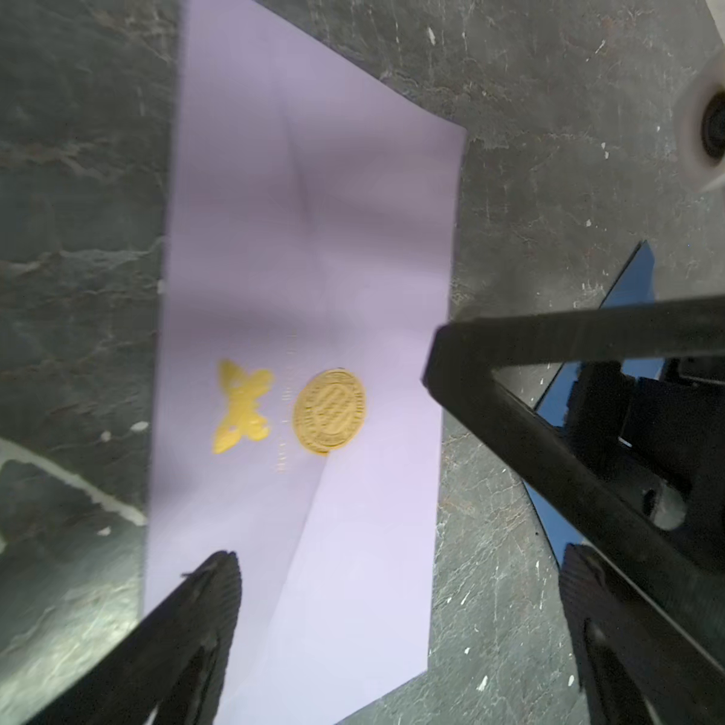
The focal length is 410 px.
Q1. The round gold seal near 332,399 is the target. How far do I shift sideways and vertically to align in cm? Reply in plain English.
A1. It needs 2.4cm to the left and 0.8cm up.

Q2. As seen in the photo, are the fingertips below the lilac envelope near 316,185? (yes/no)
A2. Yes.

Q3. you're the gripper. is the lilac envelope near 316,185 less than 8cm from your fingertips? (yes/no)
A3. No.

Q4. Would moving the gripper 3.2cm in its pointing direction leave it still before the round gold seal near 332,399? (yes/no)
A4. Yes.

